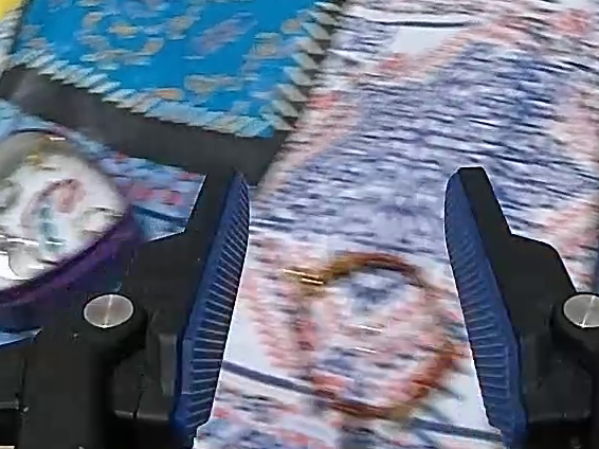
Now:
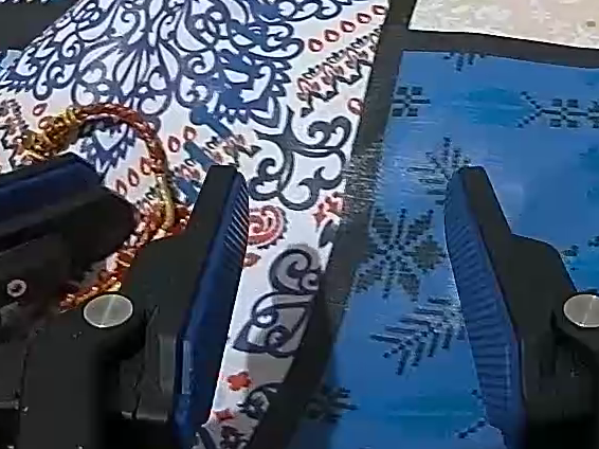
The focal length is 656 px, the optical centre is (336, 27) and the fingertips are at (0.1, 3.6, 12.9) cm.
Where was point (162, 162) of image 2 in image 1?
[433, 306]
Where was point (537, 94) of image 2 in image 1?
out of view
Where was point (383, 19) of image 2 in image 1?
[596, 215]
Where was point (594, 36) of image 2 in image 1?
out of view
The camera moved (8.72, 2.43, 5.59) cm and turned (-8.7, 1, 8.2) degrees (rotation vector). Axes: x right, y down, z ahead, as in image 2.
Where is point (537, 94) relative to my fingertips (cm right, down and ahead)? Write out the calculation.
In image 1: out of view, so can't triangulate
Depth by eye ~ 15.4 cm
Right of the camera ~ 4.9 cm
Down from the camera ~ 1.6 cm
Offset = (right, down, depth) - fingertips = (4.9, 1.6, 15.4) - (0.1, 3.6, 12.9) = (4.8, -2.0, 2.5) cm
Is that point where the fingertips would close? no
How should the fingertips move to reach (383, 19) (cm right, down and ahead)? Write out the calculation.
In image 1: (596, 215)
Lens distortion: too large to triangulate
Depth by eye ~ 18.0 cm
Right of the camera = (x - centre x) * depth / focal length = (383 - 336) * 18.0 / 656 = 1.3 cm
Down from the camera = (y - centre y) * depth / focal length = (19 - 27) * 18.0 / 656 = -0.2 cm
Offset = (right, down, depth) - fingertips = (1.3, -0.2, 18.0) - (0.1, 3.6, 12.9) = (1.2, -3.8, 5.1) cm
Is that point where the fingertips would close? no
